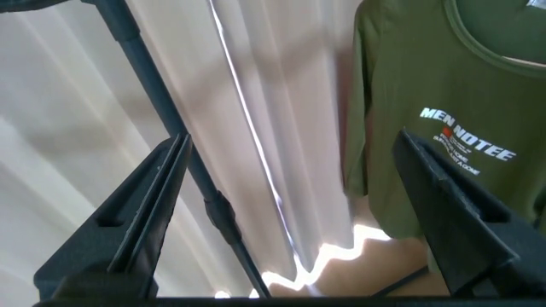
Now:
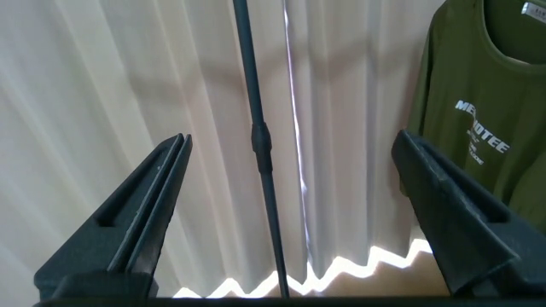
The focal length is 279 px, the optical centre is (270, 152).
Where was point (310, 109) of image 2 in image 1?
[269, 120]
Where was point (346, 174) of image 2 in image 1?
[321, 175]
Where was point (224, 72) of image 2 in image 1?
[154, 100]
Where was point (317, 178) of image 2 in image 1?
[291, 185]
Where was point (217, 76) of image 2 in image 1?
[146, 108]
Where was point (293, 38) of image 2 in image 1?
[233, 47]
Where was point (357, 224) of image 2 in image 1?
[339, 216]
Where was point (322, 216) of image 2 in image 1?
[301, 218]
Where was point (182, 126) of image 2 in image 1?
[120, 172]
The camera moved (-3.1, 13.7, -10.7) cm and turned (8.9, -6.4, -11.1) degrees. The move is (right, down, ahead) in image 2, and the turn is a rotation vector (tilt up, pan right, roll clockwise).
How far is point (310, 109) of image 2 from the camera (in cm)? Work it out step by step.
Match in image 1: (269, 120)
Lens distortion: small
Without the rotation = (269, 120) rotated by (-8.9, 6.4, 11.1) degrees = (302, 167)
Disparity in y = 167 - 109 = 58 px
Pixels from centre = 167 - 152 = 15 px
Depth = (focal length × move down - pixels from centre × move ahead) / disparity = (279 × 13.7 - 15 × (-10.7)) / 58 = (3822.3 - (-160.5)) / 58 = 3982.8 / 58 = 68.7 cm
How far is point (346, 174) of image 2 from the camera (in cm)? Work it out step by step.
Match in image 1: (321, 175)
Lens distortion: small
Without the rotation = (321, 175) rotated by (-8.9, 6.4, 11.1) degrees = (346, 234)
Disparity in y = 234 - 174 = 60 px
Pixels from centre = 234 - 152 = 82 px
Depth = (focal length × move down - pixels from centre × move ahead) / disparity = (279 × 13.7 - 82 × (-10.7)) / 60 = (3822.3 - (-877.4)) / 60 = 4699.7 / 60 = 78.3 cm
